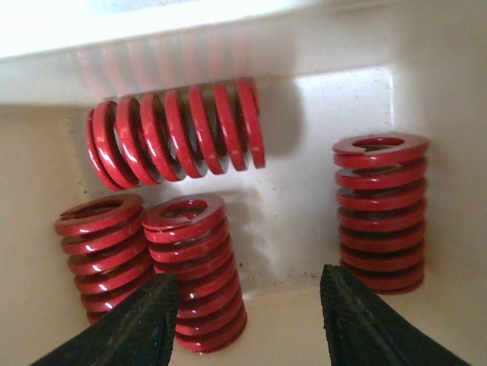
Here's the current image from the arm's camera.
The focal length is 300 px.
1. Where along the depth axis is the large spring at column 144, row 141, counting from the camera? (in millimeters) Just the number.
94
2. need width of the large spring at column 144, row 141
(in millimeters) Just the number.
28
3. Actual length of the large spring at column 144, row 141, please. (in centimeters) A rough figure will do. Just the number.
6
